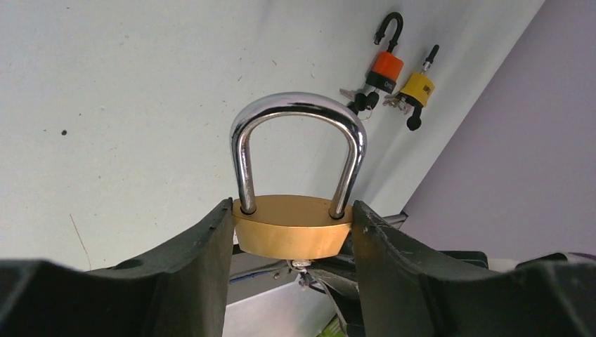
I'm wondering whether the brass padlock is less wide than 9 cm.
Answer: Yes
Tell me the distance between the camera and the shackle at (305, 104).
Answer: 10.6 cm
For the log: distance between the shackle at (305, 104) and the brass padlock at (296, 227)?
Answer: 5.4 cm
